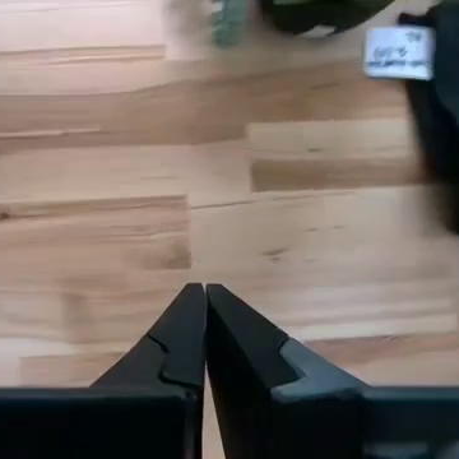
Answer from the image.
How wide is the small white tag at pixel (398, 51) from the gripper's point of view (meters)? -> About 0.043 m, judging by the image.
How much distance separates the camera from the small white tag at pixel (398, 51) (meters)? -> Around 0.265 m.
